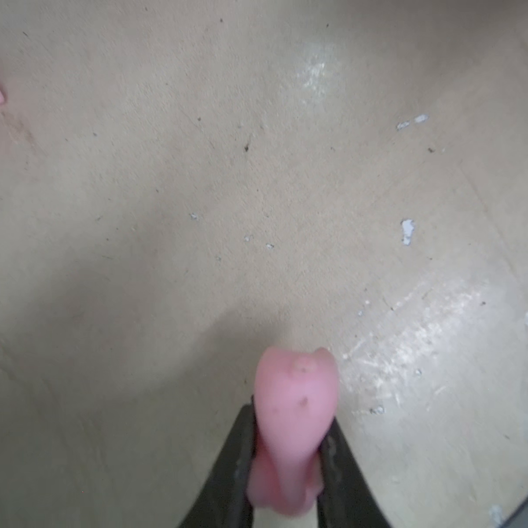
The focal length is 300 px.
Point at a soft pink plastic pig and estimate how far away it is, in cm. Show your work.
Position in the image: (295, 397)
Edge pixels: (258, 428), (326, 433)
Size in pixels = sqrt((326 - 258)^2 + (433 - 428)^2) = 68 px
Physical size: about 1.8 cm
Distance = focal length * physical size / size in pixels = 300 * 1.8 / 68 = 7.9 cm
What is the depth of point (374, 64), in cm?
14.5
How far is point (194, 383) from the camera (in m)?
0.126
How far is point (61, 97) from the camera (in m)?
0.141
